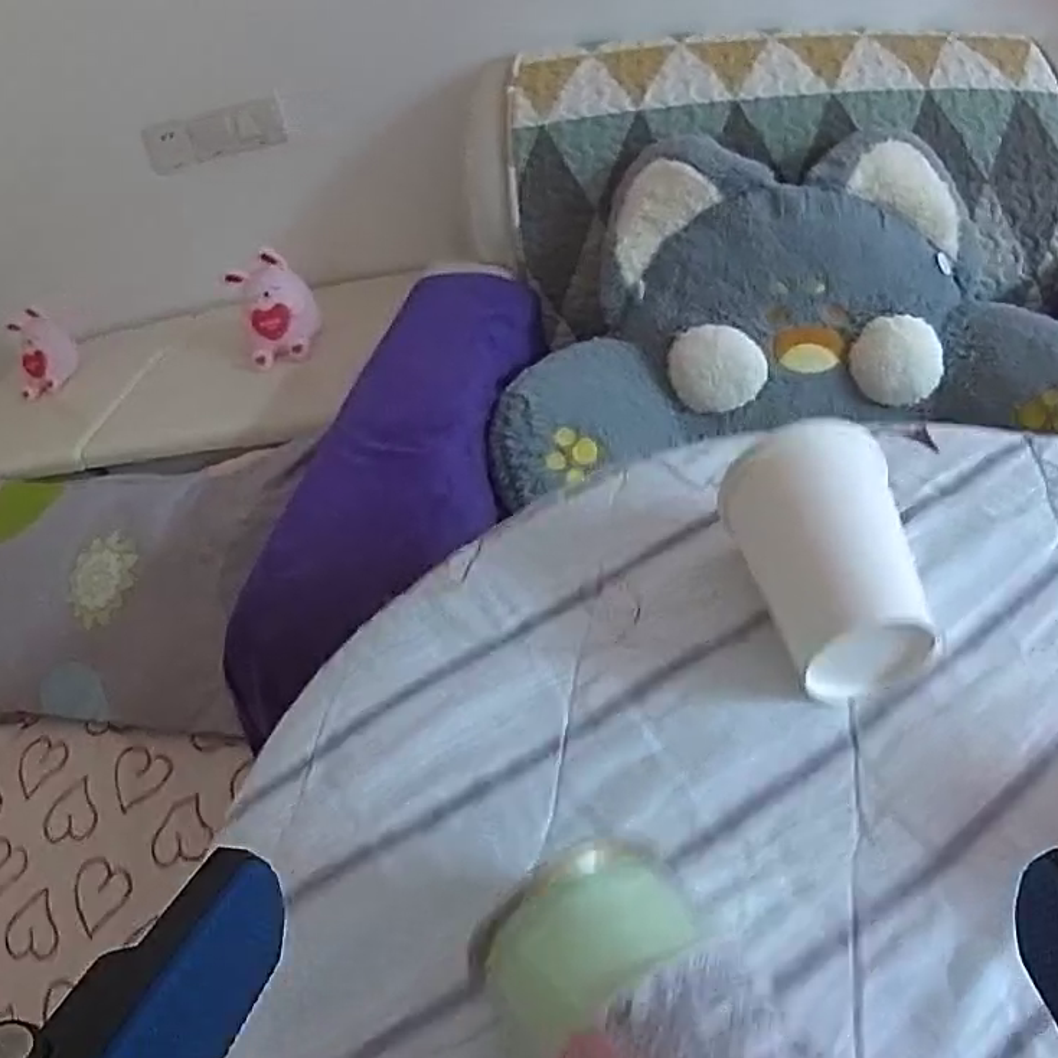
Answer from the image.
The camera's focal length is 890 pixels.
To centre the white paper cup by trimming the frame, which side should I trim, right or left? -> left
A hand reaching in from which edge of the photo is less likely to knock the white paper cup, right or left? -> left
